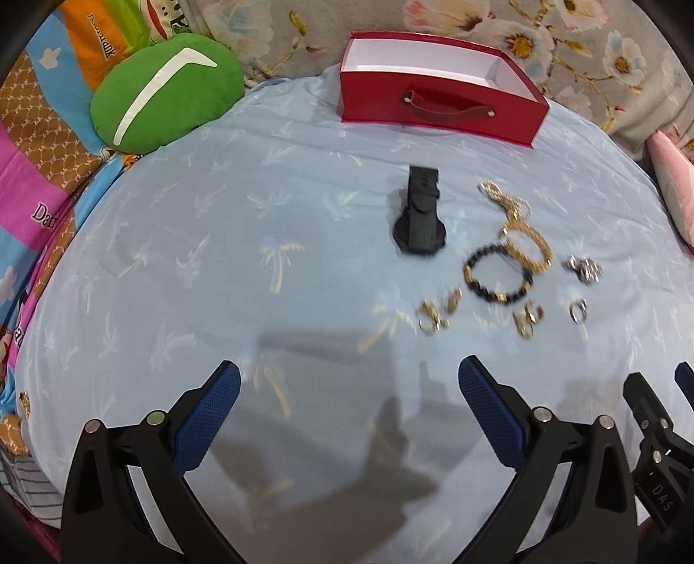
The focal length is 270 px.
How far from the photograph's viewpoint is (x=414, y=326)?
0.178 m

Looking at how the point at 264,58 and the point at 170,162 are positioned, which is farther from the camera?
the point at 264,58

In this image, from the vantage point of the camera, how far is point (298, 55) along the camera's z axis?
43.1 centimetres

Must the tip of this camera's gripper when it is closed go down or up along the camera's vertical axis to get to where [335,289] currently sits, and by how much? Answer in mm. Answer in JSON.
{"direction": "up", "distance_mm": 29}

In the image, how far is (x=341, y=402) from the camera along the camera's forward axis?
0.153 meters

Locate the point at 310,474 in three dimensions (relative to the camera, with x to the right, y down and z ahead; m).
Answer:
(-0.021, 0.115, 0.128)

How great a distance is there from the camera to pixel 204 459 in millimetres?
129

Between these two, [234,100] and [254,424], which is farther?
[234,100]

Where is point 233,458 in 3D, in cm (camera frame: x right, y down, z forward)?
(-7.3, 11.3, 13.2)

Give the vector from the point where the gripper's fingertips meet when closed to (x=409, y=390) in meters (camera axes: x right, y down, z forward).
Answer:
(0.040, 0.033, 0.024)

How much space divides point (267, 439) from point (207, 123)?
1.882 ft

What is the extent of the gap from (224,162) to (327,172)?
0.160 metres

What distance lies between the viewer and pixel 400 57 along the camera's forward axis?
1.355 feet

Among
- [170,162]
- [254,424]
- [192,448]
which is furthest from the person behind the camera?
[170,162]

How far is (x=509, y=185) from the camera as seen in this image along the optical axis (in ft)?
0.876

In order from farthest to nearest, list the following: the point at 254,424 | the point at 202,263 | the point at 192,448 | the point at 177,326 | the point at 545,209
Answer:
the point at 545,209, the point at 202,263, the point at 177,326, the point at 254,424, the point at 192,448

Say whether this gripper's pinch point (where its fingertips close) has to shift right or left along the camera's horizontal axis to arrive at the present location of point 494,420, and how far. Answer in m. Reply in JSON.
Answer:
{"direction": "right", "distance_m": 0.051}

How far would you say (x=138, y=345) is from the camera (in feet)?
0.572

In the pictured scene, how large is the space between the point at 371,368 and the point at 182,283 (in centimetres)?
17.7

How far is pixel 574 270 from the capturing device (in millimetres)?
196

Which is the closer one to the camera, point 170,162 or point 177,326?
point 177,326

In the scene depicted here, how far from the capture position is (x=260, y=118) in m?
0.384

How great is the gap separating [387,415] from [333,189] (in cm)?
21.3

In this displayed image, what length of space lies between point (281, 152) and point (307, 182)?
0.085 metres

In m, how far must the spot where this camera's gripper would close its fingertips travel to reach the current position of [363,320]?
0.054

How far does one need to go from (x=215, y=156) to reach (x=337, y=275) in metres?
0.291

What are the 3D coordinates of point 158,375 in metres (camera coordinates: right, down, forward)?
(-0.147, 0.074, 0.161)
